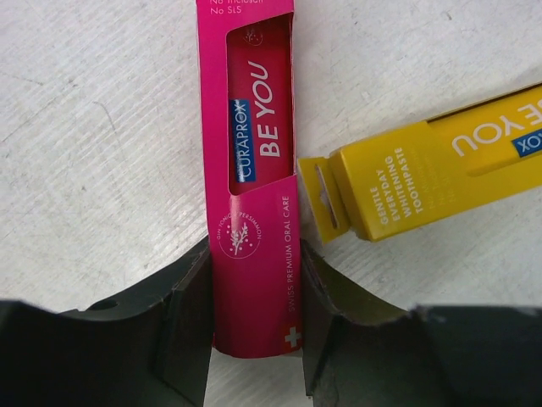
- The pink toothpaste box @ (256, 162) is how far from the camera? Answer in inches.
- Somewhere near 4.9 in.
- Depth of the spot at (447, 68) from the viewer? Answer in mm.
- Roughly 155 mm.
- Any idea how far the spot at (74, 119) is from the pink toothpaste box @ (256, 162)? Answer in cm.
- About 10.5 cm apart.
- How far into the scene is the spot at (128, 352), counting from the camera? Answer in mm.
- Close to 53 mm.
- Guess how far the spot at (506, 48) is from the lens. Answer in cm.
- Estimated at 15.3 cm.
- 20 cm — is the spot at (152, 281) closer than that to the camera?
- yes
